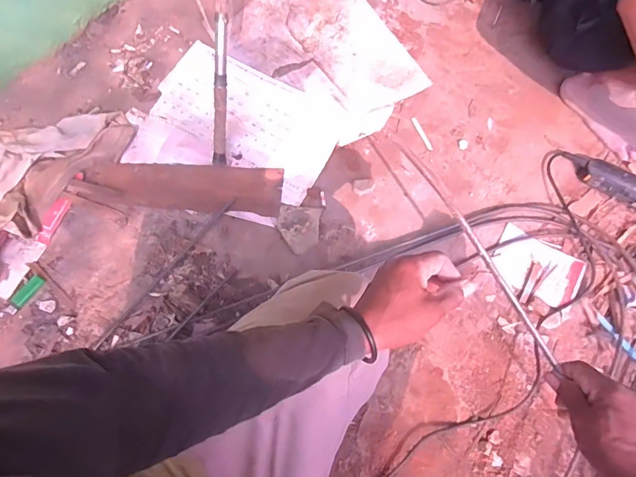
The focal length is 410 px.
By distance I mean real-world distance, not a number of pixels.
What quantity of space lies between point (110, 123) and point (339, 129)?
475 millimetres

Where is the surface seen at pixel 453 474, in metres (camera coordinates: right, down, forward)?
(0.229, 0.400, 0.698)

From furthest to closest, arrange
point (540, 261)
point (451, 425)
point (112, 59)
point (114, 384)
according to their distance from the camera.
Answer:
point (112, 59) > point (540, 261) > point (451, 425) > point (114, 384)

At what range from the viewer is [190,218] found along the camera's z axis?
0.810 m

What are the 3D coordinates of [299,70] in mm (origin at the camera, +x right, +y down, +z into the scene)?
(-43, -377, 917)

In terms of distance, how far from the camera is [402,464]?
698 mm

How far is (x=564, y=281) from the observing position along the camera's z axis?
2.647 ft

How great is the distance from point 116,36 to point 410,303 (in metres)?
0.970

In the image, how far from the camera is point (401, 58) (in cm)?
94.6

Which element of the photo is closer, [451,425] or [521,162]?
[451,425]

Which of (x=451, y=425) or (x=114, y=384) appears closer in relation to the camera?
(x=114, y=384)

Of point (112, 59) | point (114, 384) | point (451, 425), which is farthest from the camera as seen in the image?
point (112, 59)

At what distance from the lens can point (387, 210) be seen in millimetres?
839

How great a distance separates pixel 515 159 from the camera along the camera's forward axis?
0.877m

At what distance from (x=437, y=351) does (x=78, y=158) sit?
793mm

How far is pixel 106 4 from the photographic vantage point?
3.002 ft

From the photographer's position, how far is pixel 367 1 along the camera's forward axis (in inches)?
38.89

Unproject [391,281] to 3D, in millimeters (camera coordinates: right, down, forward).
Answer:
(68, 41, 385)

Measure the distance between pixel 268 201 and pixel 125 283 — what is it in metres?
0.317

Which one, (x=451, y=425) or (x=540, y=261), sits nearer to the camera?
(x=451, y=425)

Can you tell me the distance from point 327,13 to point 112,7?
49.4 centimetres

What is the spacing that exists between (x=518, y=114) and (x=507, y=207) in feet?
0.750

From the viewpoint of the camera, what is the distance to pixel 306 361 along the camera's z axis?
0.357m
